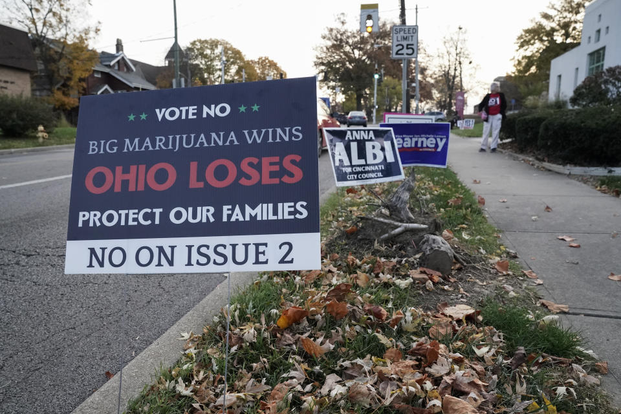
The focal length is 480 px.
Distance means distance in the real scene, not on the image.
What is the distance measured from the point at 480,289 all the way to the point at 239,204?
2129 mm

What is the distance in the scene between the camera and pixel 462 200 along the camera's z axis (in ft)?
20.6

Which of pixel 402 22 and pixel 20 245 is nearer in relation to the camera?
pixel 20 245

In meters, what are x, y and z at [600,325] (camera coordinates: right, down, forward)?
(1.88, 0.77, 3.10)

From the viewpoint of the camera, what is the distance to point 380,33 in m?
65.1

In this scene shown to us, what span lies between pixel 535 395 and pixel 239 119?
201 cm

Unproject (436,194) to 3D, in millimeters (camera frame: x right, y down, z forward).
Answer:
(1796, -179, 6812)

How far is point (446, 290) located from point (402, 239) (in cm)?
79

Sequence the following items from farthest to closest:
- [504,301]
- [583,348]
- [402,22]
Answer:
1. [402,22]
2. [504,301]
3. [583,348]

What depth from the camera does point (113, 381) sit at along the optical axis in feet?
8.45

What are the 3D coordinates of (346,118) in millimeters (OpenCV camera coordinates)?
(2737, -6780, 36562)

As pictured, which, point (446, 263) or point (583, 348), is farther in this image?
point (446, 263)

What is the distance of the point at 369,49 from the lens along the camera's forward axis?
64.6 m

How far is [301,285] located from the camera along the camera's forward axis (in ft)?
11.9

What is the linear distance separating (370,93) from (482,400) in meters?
75.6

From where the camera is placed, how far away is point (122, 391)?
2486 millimetres

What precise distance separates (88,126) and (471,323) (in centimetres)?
257

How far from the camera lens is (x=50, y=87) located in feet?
127

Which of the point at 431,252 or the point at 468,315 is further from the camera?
the point at 431,252

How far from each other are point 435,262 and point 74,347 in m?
2.62

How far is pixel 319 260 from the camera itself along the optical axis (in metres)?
2.30

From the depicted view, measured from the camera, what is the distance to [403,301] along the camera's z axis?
3.33 meters

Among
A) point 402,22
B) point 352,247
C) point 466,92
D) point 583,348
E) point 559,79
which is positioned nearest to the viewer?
point 583,348
